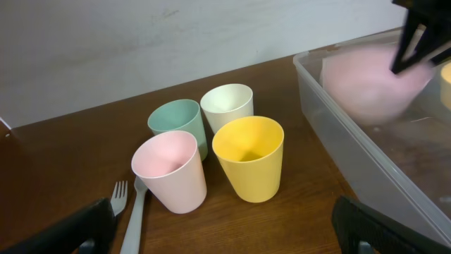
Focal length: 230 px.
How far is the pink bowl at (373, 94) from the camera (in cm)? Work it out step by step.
Physical size ≈ 12.1 cm
Opposite edges: (345, 51), (407, 105)
Size in pixels = √((407 - 345)² + (105 - 51)²) = 82 px
Distance = focal length · physical size / size in pixels = 230 · 12.1 / 82 = 33.9 cm
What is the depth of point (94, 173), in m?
0.40
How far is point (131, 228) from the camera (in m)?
0.28
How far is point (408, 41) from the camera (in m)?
0.28
